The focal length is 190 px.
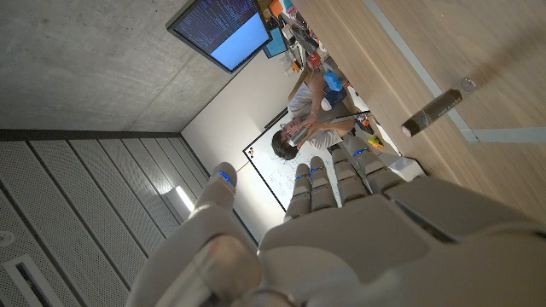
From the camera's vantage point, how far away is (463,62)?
7.88 inches

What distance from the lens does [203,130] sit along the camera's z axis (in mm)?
2507

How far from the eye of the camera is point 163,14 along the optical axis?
1190 mm

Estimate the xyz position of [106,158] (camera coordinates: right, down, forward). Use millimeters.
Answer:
(-1353, -36, 1526)

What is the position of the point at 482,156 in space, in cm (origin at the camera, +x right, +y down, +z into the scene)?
(28.5, -0.8, 25.8)

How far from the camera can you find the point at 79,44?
1.02m

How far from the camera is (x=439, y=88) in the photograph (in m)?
0.25

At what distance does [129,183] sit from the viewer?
61.55 inches

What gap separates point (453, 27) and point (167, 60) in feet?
5.82

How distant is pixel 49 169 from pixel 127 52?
2.718 ft

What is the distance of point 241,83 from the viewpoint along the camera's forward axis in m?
2.34

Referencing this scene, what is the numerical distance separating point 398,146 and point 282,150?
79.9 cm

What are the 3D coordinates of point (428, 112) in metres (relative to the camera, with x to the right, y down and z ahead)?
(0.175, -0.052, 0.214)

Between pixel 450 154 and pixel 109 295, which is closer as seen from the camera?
pixel 450 154

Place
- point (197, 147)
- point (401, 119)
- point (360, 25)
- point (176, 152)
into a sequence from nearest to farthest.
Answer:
point (360, 25)
point (401, 119)
point (176, 152)
point (197, 147)

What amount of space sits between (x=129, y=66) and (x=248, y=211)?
1.82 m

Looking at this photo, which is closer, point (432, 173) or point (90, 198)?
point (432, 173)

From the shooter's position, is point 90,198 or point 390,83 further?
point 90,198

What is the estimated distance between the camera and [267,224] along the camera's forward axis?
2.47m

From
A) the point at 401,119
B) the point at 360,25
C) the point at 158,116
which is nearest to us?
the point at 360,25

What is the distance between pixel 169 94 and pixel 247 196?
138.3 centimetres

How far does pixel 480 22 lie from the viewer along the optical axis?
0.16m

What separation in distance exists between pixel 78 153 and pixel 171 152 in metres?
0.87
